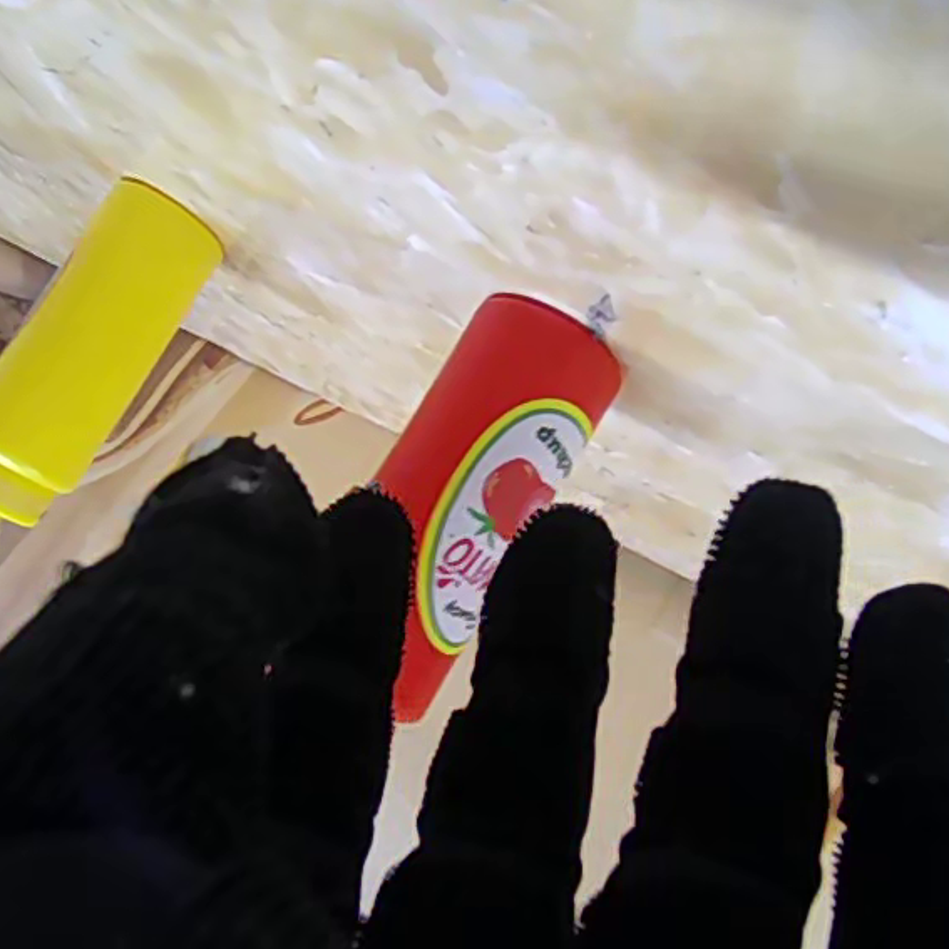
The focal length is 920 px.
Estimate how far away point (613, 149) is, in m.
0.17
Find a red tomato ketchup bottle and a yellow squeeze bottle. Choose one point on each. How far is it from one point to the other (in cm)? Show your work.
Red tomato ketchup bottle: at (486, 456), depth ≈ 23.7 cm
Yellow squeeze bottle: at (69, 372), depth ≈ 33.3 cm
Offset across the image ≈ 14.9 cm
Depth offset = 33.3 − 23.7 = 9.6 cm
Distance = √(offset across the image² + depth offset²) = √(14.9² + 9.6²) = 17.7 cm
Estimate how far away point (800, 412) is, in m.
0.22
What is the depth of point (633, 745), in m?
0.45
